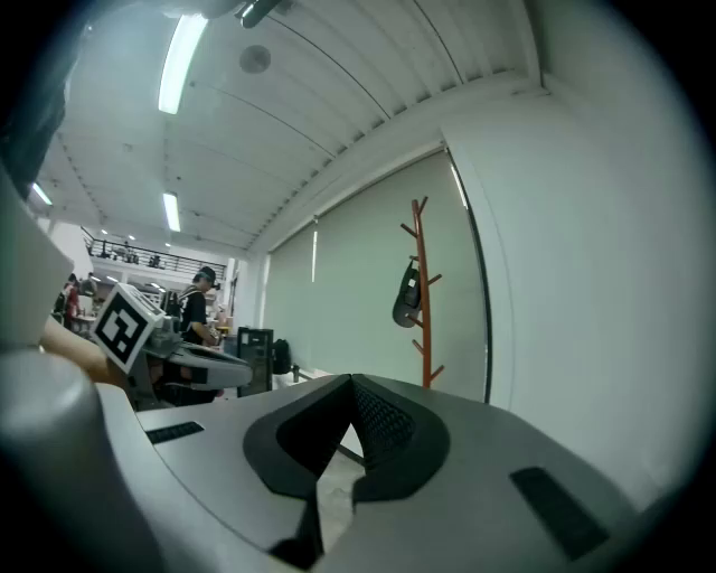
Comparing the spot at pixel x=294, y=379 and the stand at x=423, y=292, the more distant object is the spot at pixel x=294, y=379.
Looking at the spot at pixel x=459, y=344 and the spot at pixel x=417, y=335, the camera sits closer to the spot at pixel x=459, y=344.
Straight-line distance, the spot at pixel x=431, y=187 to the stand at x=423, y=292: 105.4 cm.
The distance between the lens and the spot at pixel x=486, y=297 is 87.9 cm.
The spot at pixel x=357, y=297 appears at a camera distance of 158.1 cm.
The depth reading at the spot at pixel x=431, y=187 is 119.6 cm.
